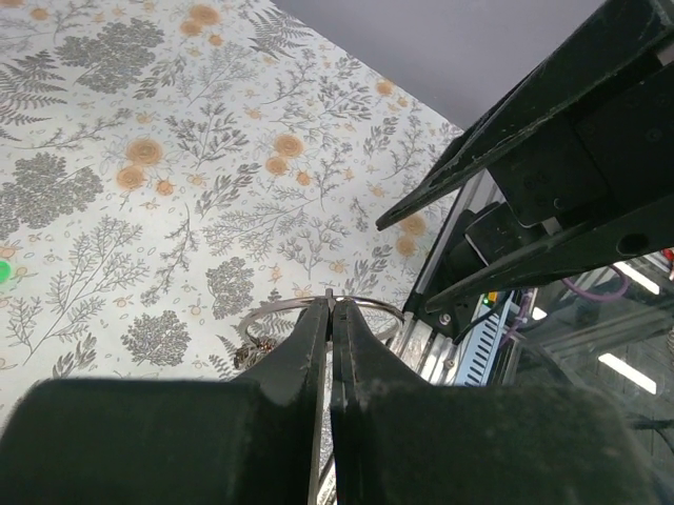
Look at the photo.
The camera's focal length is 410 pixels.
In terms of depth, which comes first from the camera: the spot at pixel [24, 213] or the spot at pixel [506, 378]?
The spot at pixel [24, 213] is nearer.
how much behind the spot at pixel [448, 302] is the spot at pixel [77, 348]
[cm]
Looks like 20.5 cm.
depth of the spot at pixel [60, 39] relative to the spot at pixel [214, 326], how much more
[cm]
Roughly 9.2 cm farther from the camera.
